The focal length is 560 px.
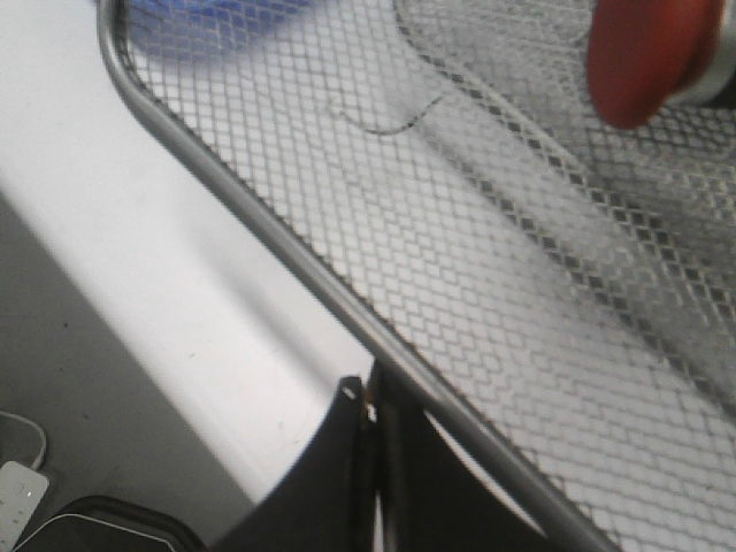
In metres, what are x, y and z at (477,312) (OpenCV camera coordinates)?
(0.041, 0.018, 0.207)

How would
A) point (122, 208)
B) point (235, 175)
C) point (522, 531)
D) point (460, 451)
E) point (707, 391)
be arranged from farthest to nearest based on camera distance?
point (122, 208) > point (707, 391) > point (460, 451) > point (235, 175) > point (522, 531)

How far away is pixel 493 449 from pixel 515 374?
98 mm

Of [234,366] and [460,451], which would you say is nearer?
[460,451]

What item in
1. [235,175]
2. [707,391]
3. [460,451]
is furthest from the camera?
[707,391]

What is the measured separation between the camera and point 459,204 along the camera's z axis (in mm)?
223

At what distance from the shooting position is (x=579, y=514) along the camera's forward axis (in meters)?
0.110

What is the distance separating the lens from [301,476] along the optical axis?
0.078 m

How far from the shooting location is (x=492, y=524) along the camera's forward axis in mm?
65

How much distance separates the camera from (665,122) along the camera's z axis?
235 millimetres

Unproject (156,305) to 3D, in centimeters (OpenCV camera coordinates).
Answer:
(-7.5, 1.5, 20.6)

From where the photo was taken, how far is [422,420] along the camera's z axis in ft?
0.302

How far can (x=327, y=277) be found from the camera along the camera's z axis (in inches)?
4.73

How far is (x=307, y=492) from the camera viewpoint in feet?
0.240

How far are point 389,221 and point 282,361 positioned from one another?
67mm

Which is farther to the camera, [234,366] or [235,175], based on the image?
[234,366]

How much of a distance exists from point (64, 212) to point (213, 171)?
116 millimetres

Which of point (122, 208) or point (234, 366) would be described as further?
point (122, 208)

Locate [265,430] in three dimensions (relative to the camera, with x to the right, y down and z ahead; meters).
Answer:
(-0.033, 0.056, 0.191)

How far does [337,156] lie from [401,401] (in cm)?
15.0

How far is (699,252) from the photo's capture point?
0.704 feet

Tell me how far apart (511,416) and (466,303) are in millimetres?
42

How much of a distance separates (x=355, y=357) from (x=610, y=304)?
0.311 feet
